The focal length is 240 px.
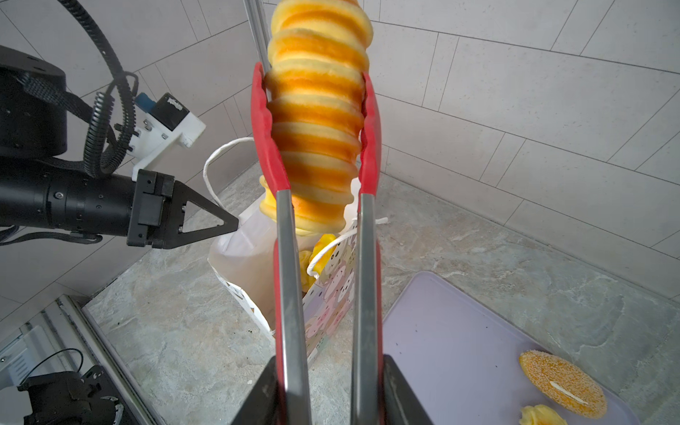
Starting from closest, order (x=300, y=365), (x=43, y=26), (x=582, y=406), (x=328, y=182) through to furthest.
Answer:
(x=300, y=365) → (x=328, y=182) → (x=582, y=406) → (x=43, y=26)

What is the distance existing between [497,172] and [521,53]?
0.707ft

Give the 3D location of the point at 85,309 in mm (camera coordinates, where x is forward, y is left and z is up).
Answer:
(512, 574, -203)

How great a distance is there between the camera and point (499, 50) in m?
0.44

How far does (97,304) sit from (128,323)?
10.4 centimetres

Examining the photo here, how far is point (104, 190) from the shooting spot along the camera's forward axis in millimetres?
213

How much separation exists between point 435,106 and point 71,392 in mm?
775

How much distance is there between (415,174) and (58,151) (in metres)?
0.67

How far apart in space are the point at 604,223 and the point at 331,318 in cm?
56.2

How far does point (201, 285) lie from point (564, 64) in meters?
0.77

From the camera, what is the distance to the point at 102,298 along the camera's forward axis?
0.53 meters

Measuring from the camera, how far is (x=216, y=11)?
600mm

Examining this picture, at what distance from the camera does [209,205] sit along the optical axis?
280 millimetres

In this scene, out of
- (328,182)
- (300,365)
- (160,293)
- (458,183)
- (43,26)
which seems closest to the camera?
(300,365)

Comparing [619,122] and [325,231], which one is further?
[619,122]

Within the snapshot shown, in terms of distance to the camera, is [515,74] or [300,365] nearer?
[300,365]

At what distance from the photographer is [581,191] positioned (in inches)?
19.31

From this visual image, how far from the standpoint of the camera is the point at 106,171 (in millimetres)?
218

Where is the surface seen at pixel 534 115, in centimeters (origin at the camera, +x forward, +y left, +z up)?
(46.6, -34.7, 15.9)

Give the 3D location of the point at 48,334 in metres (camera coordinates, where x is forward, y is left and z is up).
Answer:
(0.475, 0.622, -0.241)

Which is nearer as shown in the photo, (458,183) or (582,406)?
(582,406)

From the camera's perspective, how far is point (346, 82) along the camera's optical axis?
12.3 centimetres

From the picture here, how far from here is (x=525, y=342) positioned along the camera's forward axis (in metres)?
0.45
